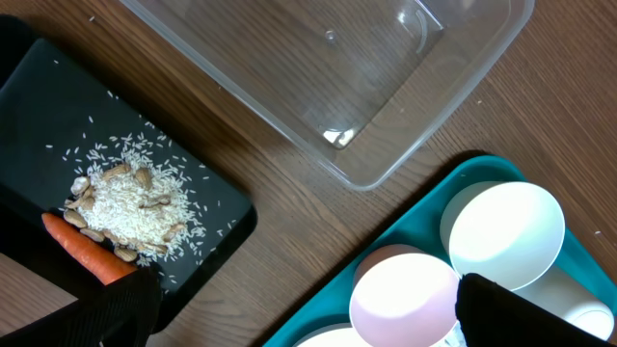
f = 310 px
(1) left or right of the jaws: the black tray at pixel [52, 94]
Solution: Looks like left.
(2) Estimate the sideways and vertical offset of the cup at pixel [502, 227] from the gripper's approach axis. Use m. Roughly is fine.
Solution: It's 0.21 m to the right and 0.13 m down in the gripper's frame.
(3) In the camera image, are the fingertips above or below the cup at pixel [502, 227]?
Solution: The fingertips appear below the cup at pixel [502, 227] in the camera image.
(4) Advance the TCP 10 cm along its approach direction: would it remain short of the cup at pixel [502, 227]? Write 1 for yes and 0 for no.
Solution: 1
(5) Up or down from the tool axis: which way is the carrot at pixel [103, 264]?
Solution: The gripper should go down.
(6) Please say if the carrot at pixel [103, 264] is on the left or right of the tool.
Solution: The answer is left.
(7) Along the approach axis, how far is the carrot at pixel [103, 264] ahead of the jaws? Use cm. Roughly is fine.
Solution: 17 cm from the fingertips.
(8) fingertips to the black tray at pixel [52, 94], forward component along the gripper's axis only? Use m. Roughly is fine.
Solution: 0.22 m ahead.
